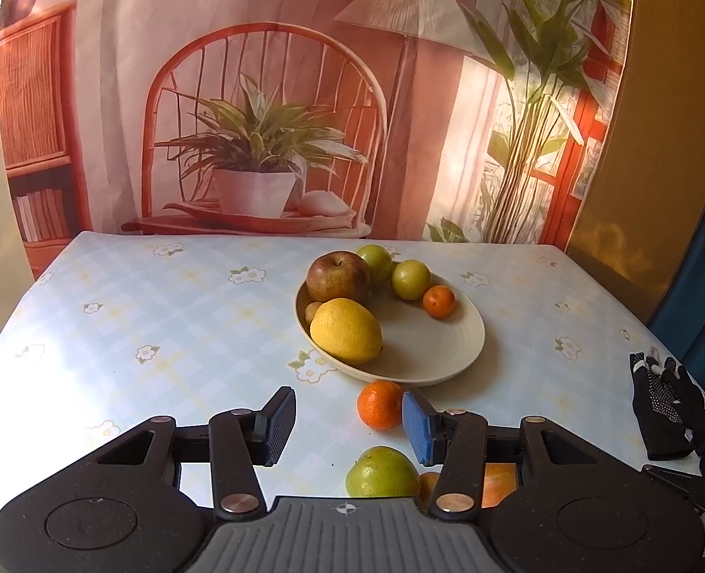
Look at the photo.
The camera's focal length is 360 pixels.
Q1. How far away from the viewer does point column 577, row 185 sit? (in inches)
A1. Estimated at 27.0 in.

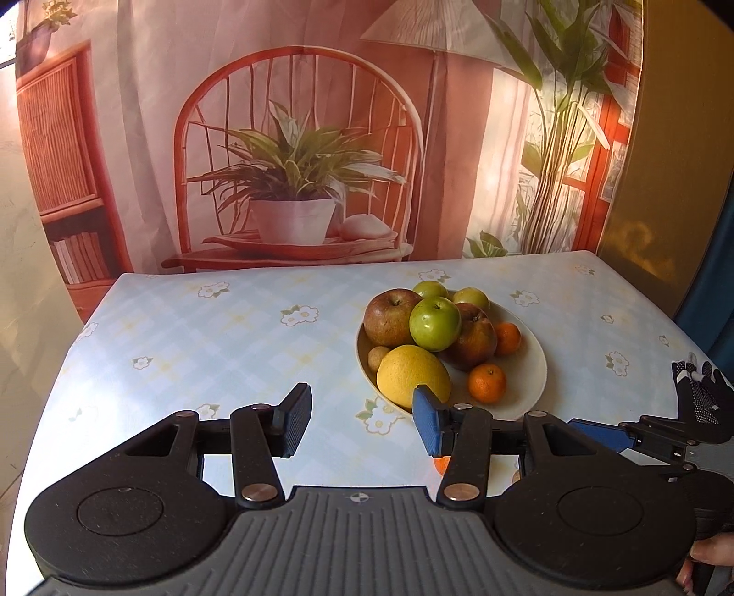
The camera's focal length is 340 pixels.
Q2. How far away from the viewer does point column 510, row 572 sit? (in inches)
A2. Estimated at 1.5 in.

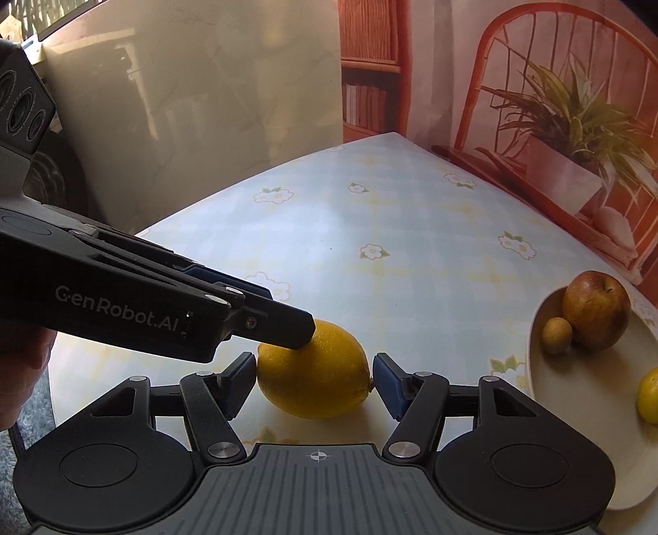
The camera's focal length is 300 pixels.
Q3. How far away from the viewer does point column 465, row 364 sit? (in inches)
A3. Estimated at 7.6 in.

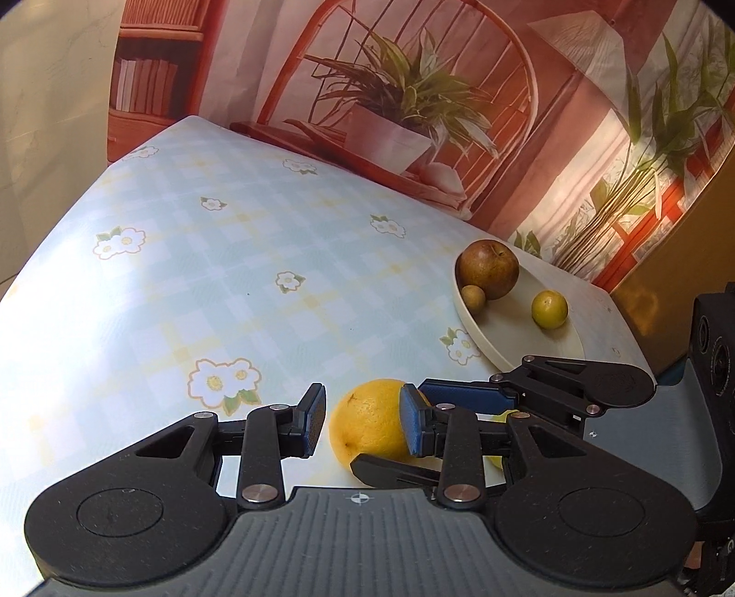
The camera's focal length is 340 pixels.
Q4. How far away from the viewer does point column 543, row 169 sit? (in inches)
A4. Estimated at 21.3 in.

